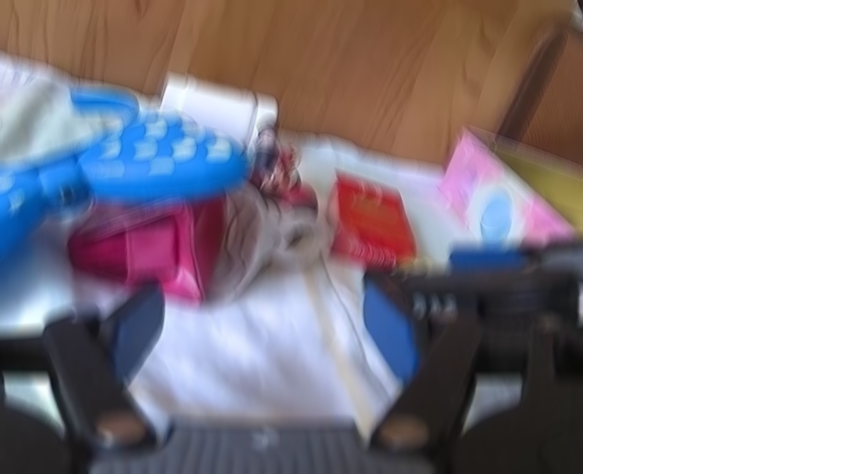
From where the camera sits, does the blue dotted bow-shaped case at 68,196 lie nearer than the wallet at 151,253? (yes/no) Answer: Yes.
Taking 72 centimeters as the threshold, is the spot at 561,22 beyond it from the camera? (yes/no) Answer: No.
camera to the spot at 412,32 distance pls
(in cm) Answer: 47.2
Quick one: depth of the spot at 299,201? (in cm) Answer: 32.1
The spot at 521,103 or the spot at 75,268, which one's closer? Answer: spot at 75,268
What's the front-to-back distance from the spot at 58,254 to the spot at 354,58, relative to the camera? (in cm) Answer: 27.4
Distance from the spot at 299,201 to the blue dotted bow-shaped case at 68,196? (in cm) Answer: 16.8
